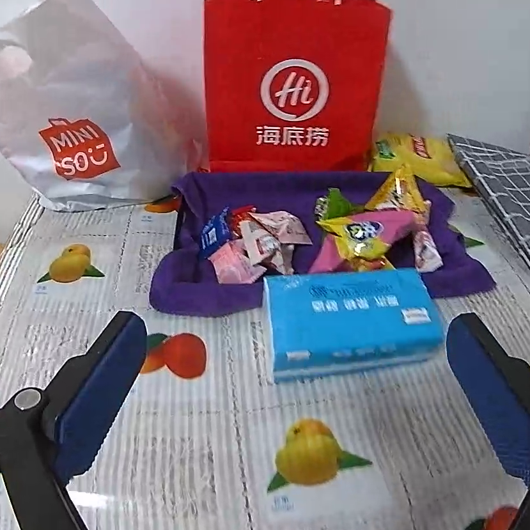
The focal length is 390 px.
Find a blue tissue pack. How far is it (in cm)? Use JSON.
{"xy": [348, 323], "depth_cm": 32.2}
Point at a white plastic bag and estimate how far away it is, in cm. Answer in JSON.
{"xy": [73, 121], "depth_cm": 40.2}
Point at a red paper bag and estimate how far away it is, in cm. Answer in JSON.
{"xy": [294, 83], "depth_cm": 47.8}
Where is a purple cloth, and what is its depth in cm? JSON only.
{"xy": [188, 288], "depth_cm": 36.8}
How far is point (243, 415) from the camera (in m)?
0.30
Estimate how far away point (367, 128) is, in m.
0.53
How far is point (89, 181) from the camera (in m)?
0.47
